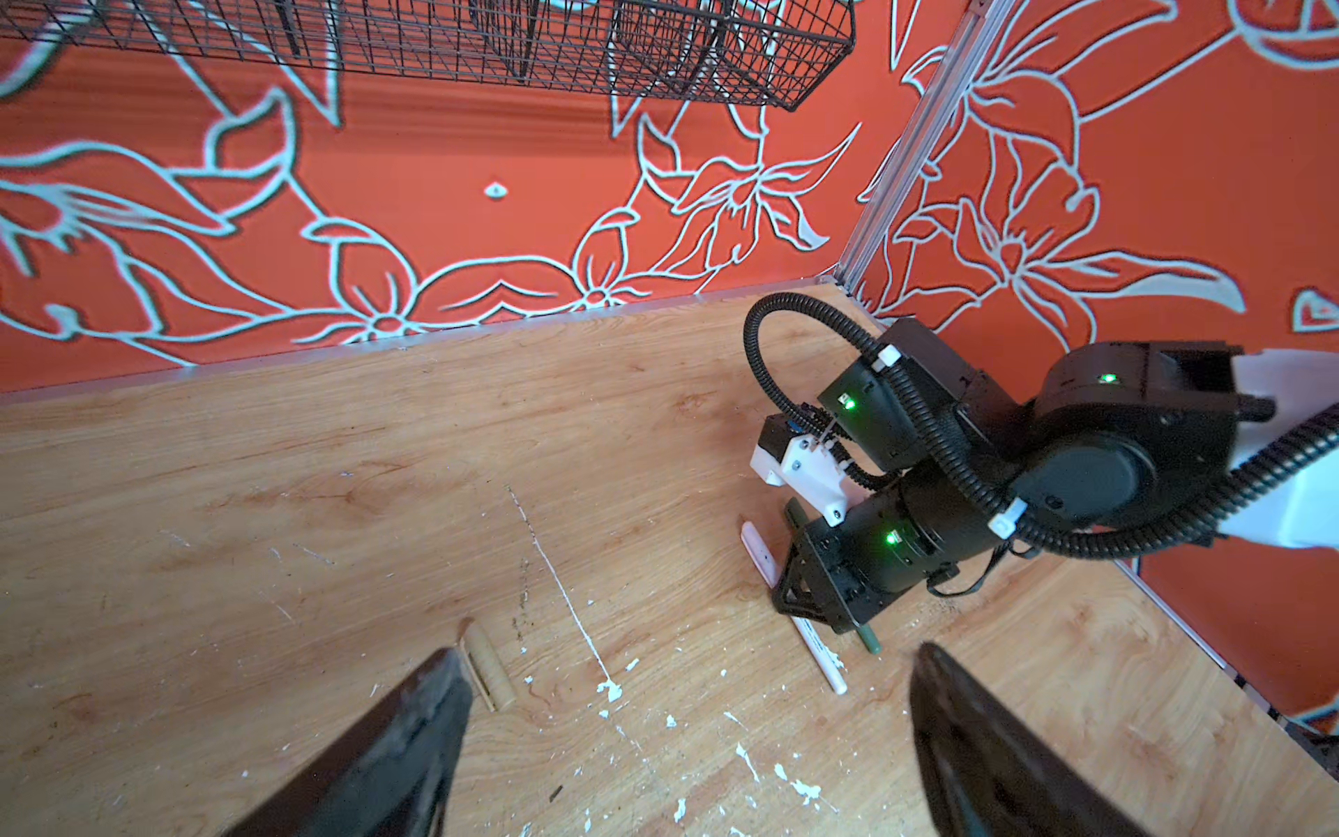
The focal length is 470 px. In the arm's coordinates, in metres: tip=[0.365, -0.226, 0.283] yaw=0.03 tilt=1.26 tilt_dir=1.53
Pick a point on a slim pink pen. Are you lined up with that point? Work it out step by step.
Slim pink pen: pixel (821, 657)
Spot straight below the gripper: (578, 831)
Gap right in the image ≈ 0.175 m
Gap up in the image ≈ 0.101 m
Image right, in the arm's axes = (cos(yaw), sin(yaw)) = (cos(0.03), sin(0.03)) = (1.000, 0.030)
Image up, in the arm's axes = (-sin(yaw), cos(yaw)) = (-0.030, 1.000)
Move = gap right · image right + gap up · image up = 0.175 · (1.000, 0.030) + 0.101 · (-0.030, 1.000) = (0.172, 0.106) m
Target = tip + move = (0.365, -0.226) + (0.172, 0.106) = (0.537, -0.120) m
Distance to move = √(0.172² + 0.106²) = 0.202 m
Lined up (within 0.02 m)? 0.202 ≥ 0.02, so no
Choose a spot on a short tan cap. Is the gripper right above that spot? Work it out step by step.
Short tan cap: pixel (489, 667)
Spot straight below the gripper: (578, 831)
Gap right in the image ≈ -0.071 m
Gap up in the image ≈ 0.077 m
Image right, in the arm's axes = (cos(yaw), sin(yaw)) = (cos(0.03), sin(0.03)) = (1.000, 0.030)
Image up, in the arm's axes = (-sin(yaw), cos(yaw)) = (-0.030, 1.000)
Move = gap right · image right + gap up · image up = -0.071 · (1.000, 0.030) + 0.077 · (-0.030, 1.000) = (-0.073, 0.075) m
Target = tip + move = (0.365, -0.226) + (-0.073, 0.075) = (0.292, -0.151) m
Distance to move = √((-0.073)² + 0.075²) = 0.105 m
Lined up (within 0.02 m)? 0.105 ≥ 0.02, so no
